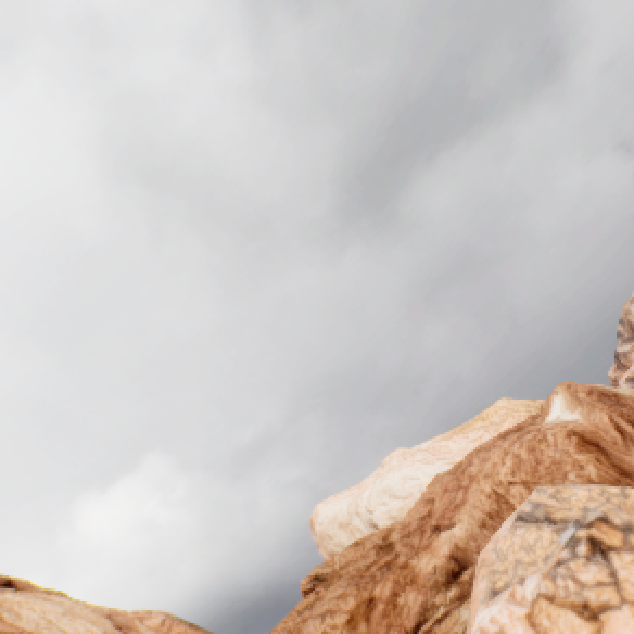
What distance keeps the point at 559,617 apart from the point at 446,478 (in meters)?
11.2

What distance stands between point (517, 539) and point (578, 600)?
284cm

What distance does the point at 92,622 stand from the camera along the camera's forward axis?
759 inches

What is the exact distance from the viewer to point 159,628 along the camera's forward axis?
79.3 ft

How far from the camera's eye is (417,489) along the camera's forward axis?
32.7 m

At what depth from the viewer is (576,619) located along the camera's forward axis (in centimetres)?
1191

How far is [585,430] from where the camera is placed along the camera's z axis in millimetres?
20473

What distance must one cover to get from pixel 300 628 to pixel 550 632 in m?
11.0

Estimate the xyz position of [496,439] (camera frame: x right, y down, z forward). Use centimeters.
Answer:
(650, 446, 2383)

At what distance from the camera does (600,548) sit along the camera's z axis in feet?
43.4

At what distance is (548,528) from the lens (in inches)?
577

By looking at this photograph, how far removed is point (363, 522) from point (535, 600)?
23541 millimetres

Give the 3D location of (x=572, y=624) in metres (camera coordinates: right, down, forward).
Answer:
(4.76, 5.78, 11.86)

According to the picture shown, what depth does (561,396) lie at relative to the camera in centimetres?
2225

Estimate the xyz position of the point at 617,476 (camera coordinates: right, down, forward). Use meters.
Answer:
(9.00, 4.81, 19.08)

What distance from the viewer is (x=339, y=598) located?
67.2 feet
